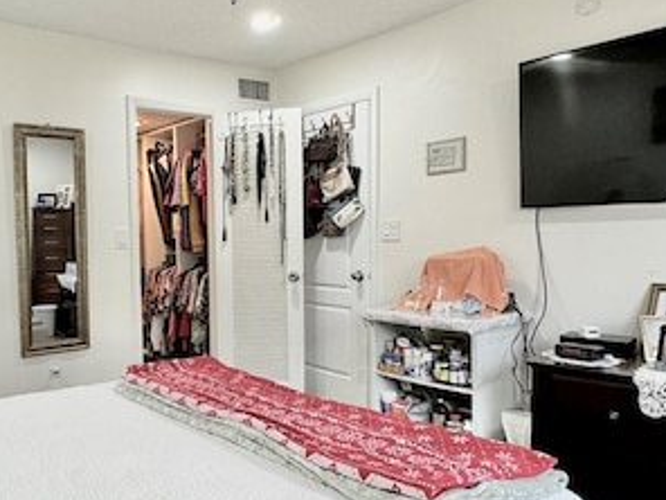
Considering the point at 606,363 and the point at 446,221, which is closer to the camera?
the point at 606,363

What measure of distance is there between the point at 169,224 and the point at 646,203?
3039mm

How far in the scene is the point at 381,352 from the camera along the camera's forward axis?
362 cm

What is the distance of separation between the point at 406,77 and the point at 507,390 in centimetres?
187

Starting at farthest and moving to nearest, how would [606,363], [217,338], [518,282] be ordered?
[217,338], [518,282], [606,363]

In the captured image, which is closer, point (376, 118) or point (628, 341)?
point (628, 341)

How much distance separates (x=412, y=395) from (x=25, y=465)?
259 centimetres

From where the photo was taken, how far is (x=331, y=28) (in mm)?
3637

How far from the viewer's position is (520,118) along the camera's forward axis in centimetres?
321

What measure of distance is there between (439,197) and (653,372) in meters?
1.44

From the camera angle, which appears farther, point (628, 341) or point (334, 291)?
point (334, 291)

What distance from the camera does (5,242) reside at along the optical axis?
9.64ft

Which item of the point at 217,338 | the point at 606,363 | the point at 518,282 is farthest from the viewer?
the point at 217,338

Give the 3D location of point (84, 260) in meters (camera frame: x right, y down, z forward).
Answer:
(-1.50, 0.06, 3.24)

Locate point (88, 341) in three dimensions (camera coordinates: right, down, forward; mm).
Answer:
(-1491, 555, 3281)

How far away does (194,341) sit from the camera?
419 centimetres

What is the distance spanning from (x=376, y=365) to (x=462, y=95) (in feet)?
5.22

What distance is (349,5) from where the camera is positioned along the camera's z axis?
10.8 feet

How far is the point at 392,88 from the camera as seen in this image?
3.78 metres

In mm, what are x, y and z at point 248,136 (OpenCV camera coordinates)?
(-603, -761, 3926)

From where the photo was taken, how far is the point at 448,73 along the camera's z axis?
139 inches

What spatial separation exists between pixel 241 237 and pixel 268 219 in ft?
0.74

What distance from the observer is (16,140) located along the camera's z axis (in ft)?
9.72
